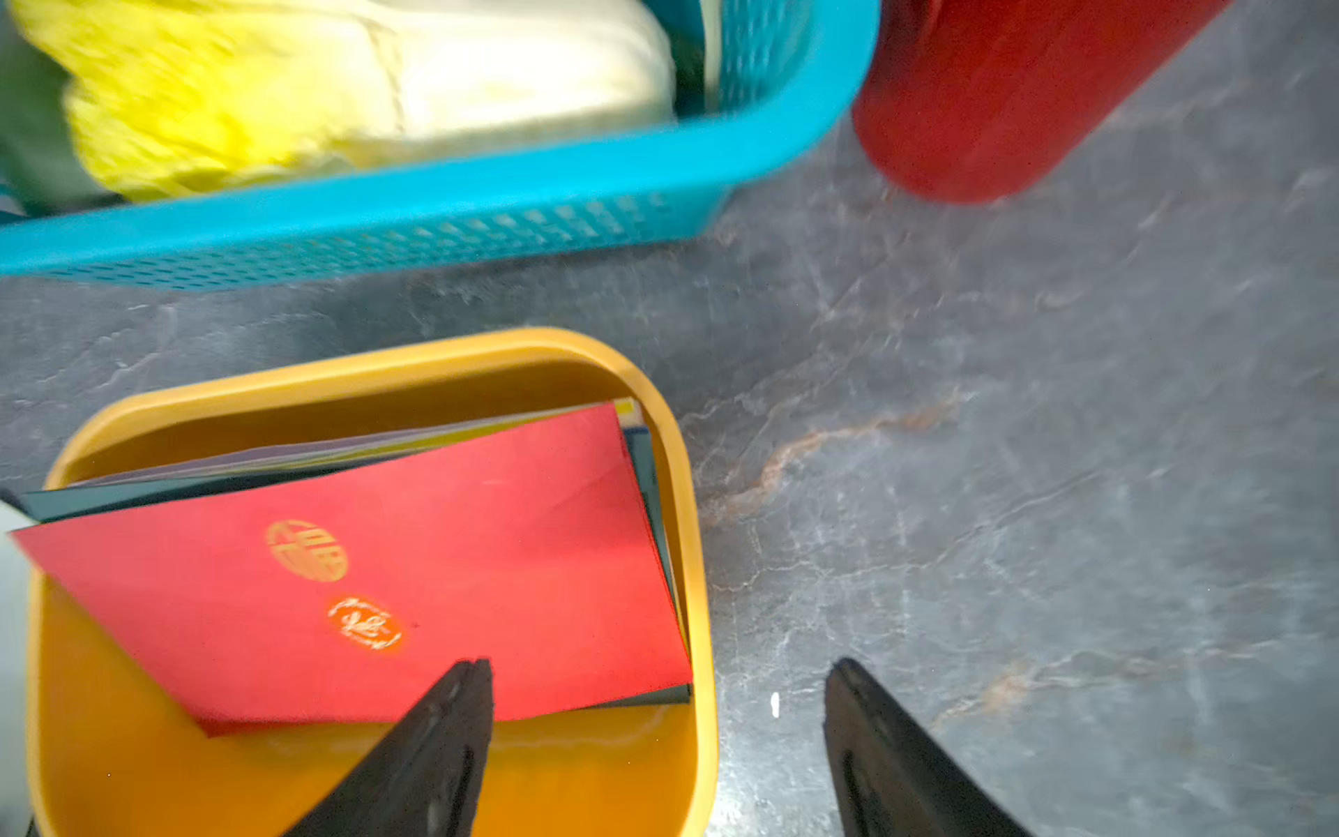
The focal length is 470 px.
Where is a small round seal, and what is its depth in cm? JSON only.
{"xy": [364, 626], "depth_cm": 16.5}
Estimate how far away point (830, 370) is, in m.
0.20
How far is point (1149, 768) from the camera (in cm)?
16.7
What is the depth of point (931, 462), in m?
0.19
